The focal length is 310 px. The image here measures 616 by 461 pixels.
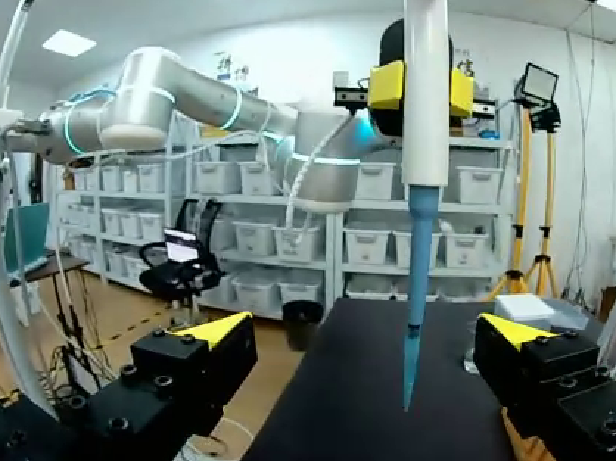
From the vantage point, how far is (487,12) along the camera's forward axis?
183.1 cm

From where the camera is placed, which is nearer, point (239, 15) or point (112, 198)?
point (239, 15)

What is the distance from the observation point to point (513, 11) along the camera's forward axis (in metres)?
1.675

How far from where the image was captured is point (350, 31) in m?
2.274

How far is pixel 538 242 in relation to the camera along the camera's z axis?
6.564 ft

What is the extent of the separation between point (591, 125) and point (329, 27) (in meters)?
2.528

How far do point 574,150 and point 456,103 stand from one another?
275.7 centimetres

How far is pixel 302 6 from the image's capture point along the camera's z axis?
2.235 meters

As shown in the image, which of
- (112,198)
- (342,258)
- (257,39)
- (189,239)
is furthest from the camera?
(112,198)

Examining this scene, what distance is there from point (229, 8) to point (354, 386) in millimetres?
3000

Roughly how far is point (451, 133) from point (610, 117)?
178.7 centimetres

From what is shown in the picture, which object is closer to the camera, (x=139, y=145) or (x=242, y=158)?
(x=139, y=145)

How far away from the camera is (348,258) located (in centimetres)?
202.5

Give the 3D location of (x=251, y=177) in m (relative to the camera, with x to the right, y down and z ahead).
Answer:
(-0.402, -0.362, 2.130)

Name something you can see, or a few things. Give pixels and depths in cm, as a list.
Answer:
- pipette [423, 87]: 13.5 cm

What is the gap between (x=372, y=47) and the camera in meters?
2.240

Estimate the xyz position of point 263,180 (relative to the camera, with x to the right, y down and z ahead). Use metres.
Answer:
(-0.315, -0.339, 2.114)

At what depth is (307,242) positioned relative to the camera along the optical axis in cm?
202.6
